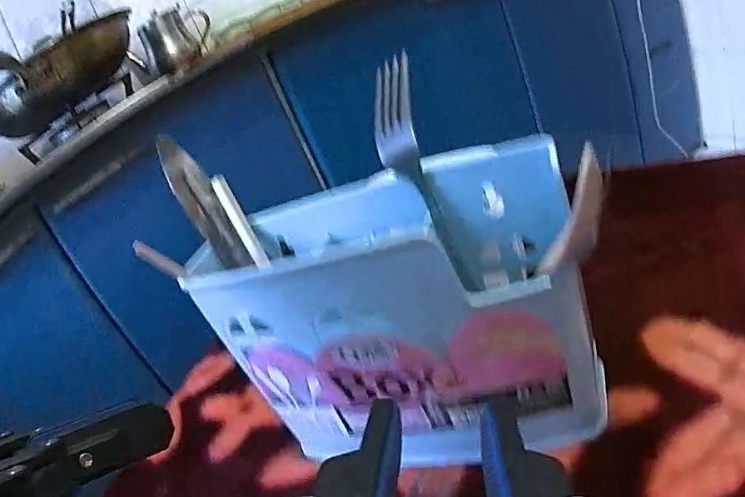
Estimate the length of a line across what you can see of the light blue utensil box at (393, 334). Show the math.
True size ≈ 15.5 cm
Edges: (362, 182), (420, 465)
Apparent size = sqrt((420 - 362)^2 + (465 - 182)^2) = 289 px
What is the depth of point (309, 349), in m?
0.23
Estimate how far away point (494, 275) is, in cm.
26.6
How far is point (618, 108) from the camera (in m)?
1.17
